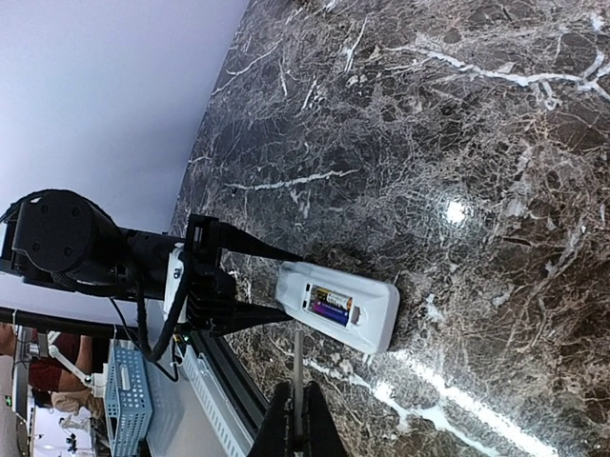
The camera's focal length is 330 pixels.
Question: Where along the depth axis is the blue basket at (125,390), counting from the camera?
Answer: about 62.9 centimeters

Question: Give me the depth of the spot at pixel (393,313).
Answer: about 20.2 centimeters

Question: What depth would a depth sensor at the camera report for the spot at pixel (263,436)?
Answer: about 6.4 centimeters

